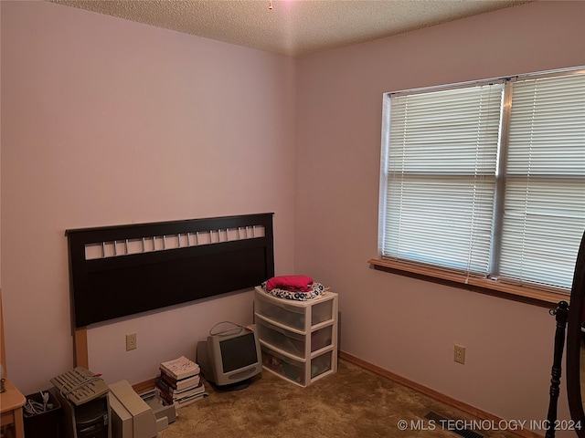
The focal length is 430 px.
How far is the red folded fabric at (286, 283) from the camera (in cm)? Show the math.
Endpoints: (265, 283), (313, 283)
True size: about 33.7 cm
Size in the image = 313 - 265 = 48 px
Distance from the camera = focal length * true size / size in the image = 430 * 33.7 / 48 = 301.9 cm
